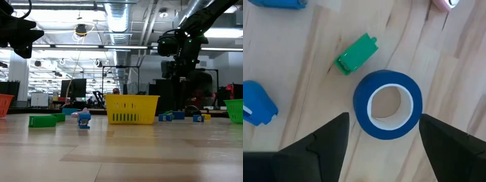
1. Next, the distance between the blue stapler at (247, 103) and the green stapler at (356, 53). Report lengths in inches. Format: JSON
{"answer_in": 3.6}
2. What's farther from the viewpoint: the green stapler at (356, 53) or the blue tape roll at (387, 103)? Format: JSON
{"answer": "blue tape roll"}
3. What distance is point (316, 33) from the camera at in inches? Format: JSON
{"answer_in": 5.6}
4. Looking at this photo, what's the depth of the blue stapler at (247, 103) in inches? Format: JSON
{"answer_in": 5.0}
5. Am I right that point (361, 117) is closer to the camera than point (337, 145), or not? Format: JSON
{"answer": false}
